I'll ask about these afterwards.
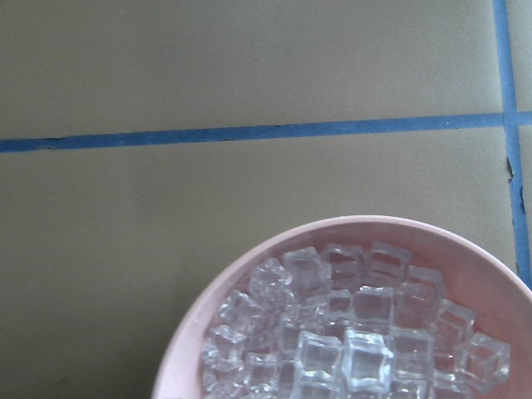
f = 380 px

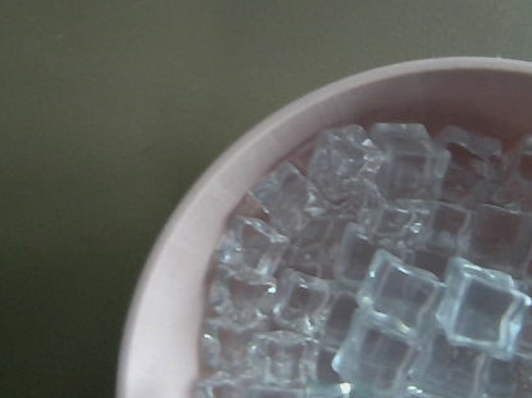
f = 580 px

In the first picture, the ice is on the right.
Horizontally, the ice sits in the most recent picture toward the right.
